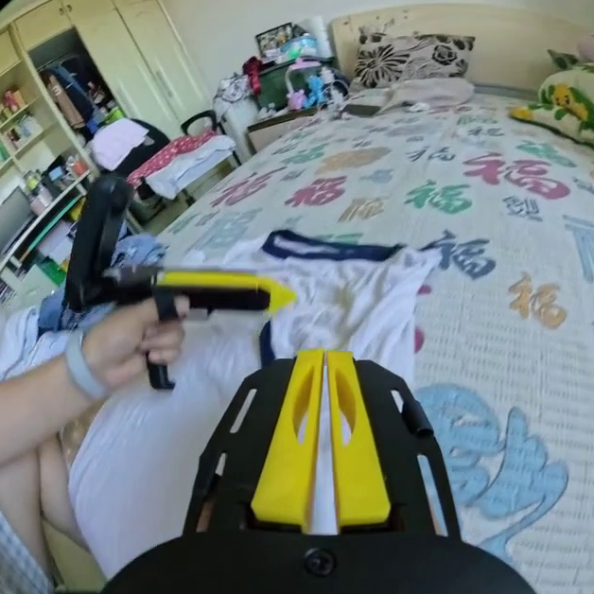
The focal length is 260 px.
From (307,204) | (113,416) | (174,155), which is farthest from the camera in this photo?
(174,155)

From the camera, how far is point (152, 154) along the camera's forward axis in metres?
1.670

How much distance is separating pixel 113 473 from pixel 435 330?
1.546 feet

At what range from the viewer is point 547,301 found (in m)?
0.218

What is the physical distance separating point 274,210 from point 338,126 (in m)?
0.819

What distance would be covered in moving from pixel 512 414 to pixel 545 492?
0.076 metres

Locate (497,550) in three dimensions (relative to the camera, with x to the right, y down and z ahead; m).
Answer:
(0.150, 0.181, 0.097)

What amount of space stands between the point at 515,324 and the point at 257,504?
29.1 cm

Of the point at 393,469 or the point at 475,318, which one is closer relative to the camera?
the point at 393,469

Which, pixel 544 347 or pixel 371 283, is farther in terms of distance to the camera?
pixel 371 283

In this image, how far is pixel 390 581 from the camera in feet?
0.091

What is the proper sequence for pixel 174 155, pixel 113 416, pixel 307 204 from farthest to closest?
pixel 174 155 → pixel 307 204 → pixel 113 416

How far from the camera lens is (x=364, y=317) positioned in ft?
0.972

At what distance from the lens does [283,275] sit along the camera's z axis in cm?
41.0

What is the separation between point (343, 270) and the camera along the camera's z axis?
364 millimetres

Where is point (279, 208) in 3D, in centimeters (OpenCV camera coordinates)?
(-4.2, -20.4, 60.5)

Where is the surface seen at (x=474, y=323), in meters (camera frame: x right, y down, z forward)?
(0.184, 0.020, 0.238)

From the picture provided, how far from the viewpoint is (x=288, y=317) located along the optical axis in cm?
34.1

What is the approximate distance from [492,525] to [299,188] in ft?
2.337

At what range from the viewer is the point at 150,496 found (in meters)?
0.237

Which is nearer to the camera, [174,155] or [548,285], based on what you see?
[548,285]

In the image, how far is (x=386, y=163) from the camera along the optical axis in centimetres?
60.4

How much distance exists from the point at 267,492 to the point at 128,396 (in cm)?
43.3
